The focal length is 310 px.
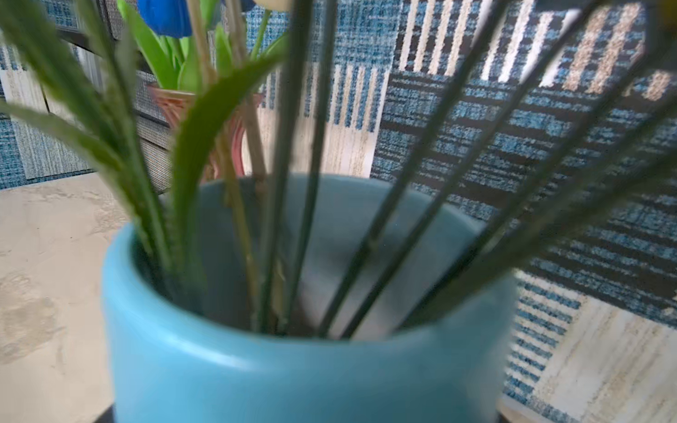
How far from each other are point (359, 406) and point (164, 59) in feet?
0.891

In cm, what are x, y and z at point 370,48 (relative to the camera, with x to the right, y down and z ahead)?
(3.1, -15.6, 32.5)

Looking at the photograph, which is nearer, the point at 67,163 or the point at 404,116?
the point at 404,116

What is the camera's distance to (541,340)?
1.019 feet

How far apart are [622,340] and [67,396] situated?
45.0 cm

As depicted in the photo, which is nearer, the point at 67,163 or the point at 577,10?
the point at 577,10

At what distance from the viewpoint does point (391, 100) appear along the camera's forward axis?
329mm

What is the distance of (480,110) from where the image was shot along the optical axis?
291 mm

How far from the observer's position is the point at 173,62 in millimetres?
234

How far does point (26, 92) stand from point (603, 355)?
913 mm

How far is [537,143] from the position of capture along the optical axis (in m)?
0.277

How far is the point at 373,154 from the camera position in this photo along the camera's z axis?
13.94 inches

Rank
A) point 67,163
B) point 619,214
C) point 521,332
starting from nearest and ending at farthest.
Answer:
point 619,214 < point 521,332 < point 67,163

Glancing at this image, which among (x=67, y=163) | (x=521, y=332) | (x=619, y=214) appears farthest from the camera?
(x=67, y=163)

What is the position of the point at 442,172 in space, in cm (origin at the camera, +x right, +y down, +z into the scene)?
(10.0, -3.6, 32.1)

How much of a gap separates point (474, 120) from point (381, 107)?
0.090 m

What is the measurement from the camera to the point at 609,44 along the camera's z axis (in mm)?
241

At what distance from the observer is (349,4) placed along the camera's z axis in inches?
12.73

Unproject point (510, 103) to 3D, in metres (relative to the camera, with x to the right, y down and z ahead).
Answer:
(0.136, -0.082, 0.271)

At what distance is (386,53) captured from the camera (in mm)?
319

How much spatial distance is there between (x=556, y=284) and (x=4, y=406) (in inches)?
18.03

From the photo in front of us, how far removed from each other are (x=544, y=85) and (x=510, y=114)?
0.091 feet

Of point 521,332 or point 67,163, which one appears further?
point 67,163
